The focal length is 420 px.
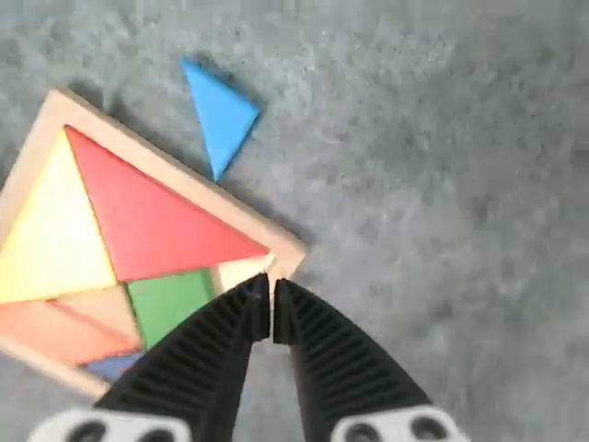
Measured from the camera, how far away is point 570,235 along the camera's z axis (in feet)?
0.629

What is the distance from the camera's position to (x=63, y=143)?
6.98 inches

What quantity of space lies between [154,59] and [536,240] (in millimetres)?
187

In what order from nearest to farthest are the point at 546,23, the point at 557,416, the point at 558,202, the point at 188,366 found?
the point at 188,366
the point at 546,23
the point at 558,202
the point at 557,416

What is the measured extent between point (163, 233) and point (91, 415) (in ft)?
0.394

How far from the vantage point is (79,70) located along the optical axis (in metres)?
0.178

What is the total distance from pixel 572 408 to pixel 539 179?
12.9 centimetres

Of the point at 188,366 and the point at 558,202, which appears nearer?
the point at 188,366

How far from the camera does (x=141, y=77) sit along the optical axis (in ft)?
0.585

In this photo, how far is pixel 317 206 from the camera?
0.628 ft

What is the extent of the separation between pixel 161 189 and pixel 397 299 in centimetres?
12.3

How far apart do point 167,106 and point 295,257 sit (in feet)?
0.285

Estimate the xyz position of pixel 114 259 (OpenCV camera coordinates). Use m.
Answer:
(-0.079, 0.019, 0.189)

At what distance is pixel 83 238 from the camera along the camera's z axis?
0.620 ft

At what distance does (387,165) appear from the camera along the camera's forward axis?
0.185 m

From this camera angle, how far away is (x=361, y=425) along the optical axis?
74 millimetres

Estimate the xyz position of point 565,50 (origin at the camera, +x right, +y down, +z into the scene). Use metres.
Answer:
(0.111, -0.067, 0.167)

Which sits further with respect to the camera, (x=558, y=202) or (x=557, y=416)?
(x=557, y=416)

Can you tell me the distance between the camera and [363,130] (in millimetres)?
180

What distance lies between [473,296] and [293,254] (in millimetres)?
91

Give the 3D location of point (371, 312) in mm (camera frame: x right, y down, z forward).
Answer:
(40, 48, 207)

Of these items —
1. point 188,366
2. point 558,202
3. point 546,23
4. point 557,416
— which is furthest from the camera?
point 557,416
